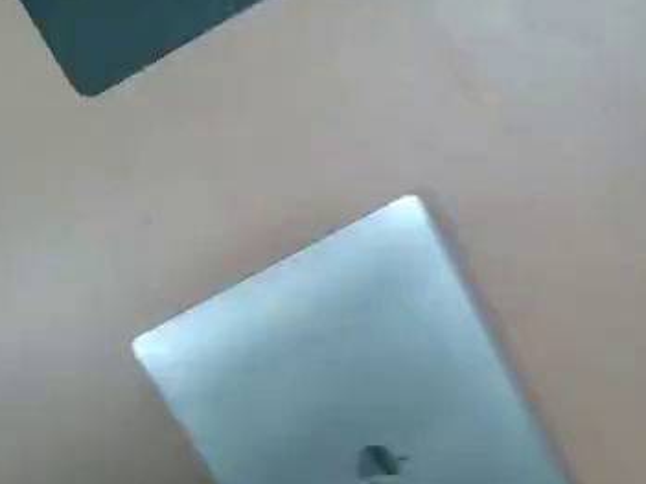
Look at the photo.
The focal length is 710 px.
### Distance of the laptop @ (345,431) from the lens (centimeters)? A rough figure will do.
48 centimeters

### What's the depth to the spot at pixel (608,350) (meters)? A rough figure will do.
0.46 meters

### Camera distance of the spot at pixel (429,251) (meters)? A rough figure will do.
0.46 meters

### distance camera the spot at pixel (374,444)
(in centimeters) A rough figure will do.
48 centimeters

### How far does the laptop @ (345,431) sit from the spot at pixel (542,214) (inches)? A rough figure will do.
8 inches

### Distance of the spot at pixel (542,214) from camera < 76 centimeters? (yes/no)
Yes

